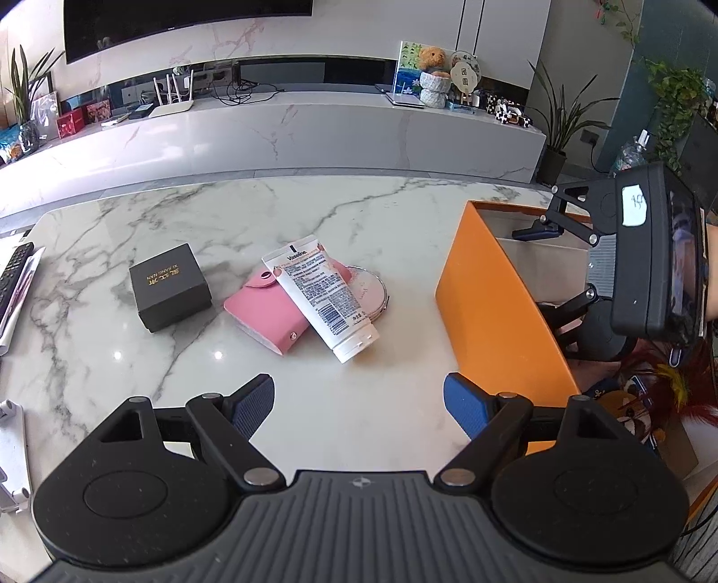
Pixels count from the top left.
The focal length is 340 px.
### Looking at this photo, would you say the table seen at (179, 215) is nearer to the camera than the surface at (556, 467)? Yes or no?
no

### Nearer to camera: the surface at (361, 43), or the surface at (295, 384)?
the surface at (295, 384)

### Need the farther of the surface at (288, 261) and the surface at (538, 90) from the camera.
the surface at (538, 90)

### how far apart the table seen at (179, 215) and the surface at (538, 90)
approx. 1.737 metres

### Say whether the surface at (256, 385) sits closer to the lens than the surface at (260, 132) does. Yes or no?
yes

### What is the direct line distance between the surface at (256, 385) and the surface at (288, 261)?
approx. 0.160 metres

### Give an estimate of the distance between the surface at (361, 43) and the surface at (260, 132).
approx. 0.581 metres

